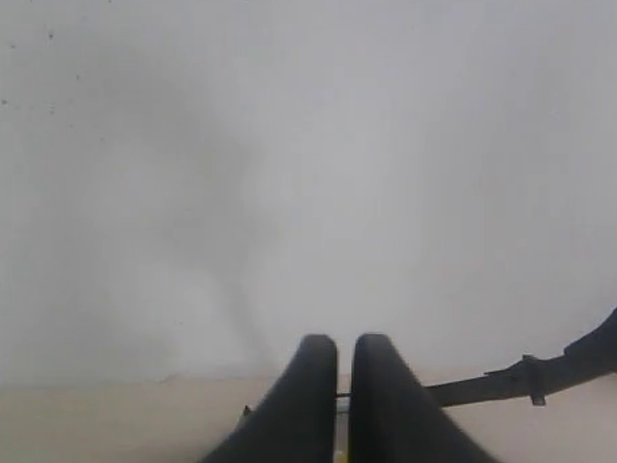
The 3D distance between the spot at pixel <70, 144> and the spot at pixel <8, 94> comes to 2.6 inches.
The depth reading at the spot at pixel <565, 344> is 47.2 inches.
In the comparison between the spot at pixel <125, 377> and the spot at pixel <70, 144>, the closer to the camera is the spot at pixel <70, 144>.
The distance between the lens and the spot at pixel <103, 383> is 28.8 inches.
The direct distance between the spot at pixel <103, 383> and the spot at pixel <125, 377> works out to 0.9 inches.
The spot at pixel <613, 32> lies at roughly 38.8 inches from the camera.
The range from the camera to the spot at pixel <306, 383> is 3.7 inches.
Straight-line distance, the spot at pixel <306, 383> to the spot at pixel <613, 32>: 41.8 inches.
